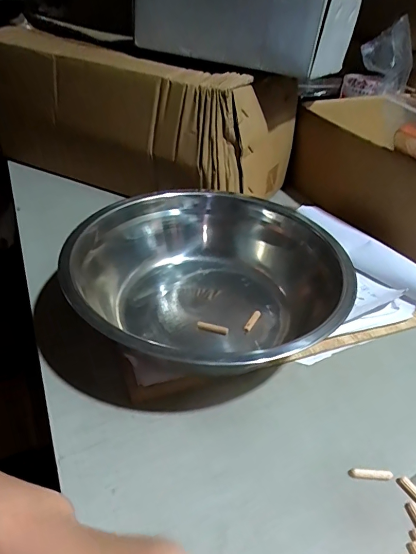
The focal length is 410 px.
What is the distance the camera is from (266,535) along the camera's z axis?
0.259 meters

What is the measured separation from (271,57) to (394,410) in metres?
0.372

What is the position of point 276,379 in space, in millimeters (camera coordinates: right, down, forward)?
(59, 88, 351)

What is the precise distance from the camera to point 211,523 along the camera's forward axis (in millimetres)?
263

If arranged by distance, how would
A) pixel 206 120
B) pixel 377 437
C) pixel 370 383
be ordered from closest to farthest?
pixel 377 437 < pixel 370 383 < pixel 206 120

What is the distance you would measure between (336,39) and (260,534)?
495 mm

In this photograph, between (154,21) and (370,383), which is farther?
(154,21)

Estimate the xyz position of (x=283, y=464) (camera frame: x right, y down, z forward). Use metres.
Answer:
(0.054, 0.135, 0.293)

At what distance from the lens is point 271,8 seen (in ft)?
1.364

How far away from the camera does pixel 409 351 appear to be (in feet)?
1.277

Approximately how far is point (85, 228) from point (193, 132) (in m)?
0.176

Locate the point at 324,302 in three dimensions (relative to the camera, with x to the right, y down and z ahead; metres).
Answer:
(0.101, 0.023, 0.354)

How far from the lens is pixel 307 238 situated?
360 mm

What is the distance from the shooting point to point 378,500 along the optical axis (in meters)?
0.280

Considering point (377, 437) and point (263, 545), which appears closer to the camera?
point (263, 545)

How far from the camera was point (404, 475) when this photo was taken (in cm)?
29.4

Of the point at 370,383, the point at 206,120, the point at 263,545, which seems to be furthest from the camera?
the point at 206,120

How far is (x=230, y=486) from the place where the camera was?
28.0 cm

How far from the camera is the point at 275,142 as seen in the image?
52.3 centimetres

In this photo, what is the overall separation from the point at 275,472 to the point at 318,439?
45 mm

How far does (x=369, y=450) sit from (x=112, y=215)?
0.311 metres

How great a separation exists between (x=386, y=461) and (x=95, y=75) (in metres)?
0.546

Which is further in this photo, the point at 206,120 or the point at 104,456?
the point at 206,120
